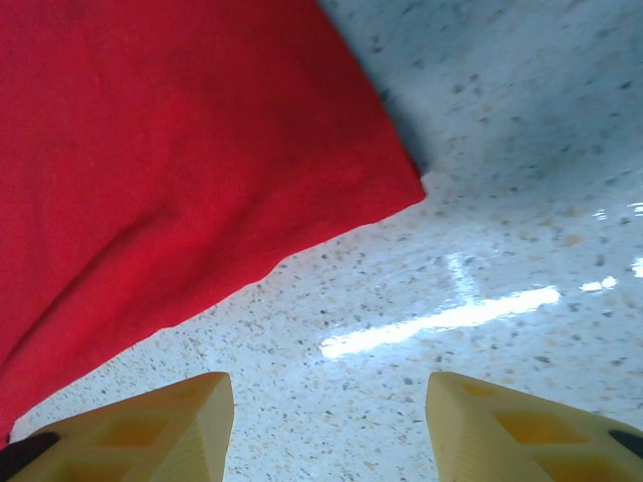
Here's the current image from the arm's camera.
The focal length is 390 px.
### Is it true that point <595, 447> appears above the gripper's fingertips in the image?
no

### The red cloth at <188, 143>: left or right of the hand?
left

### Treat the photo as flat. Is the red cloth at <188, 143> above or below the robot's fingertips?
above

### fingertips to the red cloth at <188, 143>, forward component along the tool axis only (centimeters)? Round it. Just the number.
8

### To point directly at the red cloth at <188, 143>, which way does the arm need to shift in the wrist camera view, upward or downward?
up

